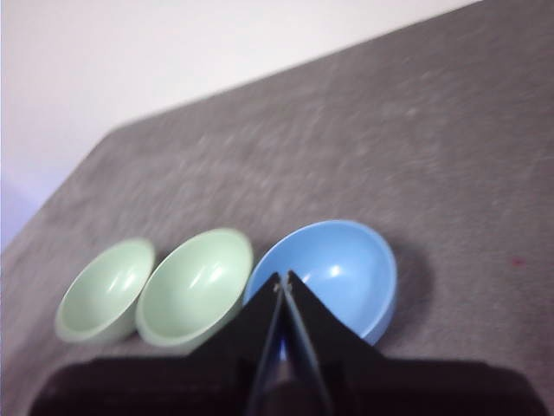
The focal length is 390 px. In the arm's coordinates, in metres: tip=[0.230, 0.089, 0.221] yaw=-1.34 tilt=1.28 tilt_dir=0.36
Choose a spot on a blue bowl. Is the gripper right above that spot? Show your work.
Blue bowl: at (341, 268)
Spot straight below the gripper: below the picture
Error right in the picture ≈ -0.017 m
Error up in the picture ≈ 0.167 m
Picture right, in the arm's axes = (cos(yaw), sin(yaw)) = (cos(-1.34), sin(-1.34)) = (0.229, -0.973)
Picture up, in the arm's axes = (-sin(yaw), cos(yaw)) = (0.973, 0.229)
Move = error right · picture right + error up · picture up = -0.017 · (0.229, -0.973) + 0.167 · (0.973, 0.229) = (0.159, 0.055) m
Target = tip + move = (0.230, 0.089) + (0.159, 0.055) = (0.389, 0.144) m
Distance to move = √(0.159² + 0.055²) = 0.168 m
Lined up (within 0.02 m)? 0.168 ≥ 0.02, so no
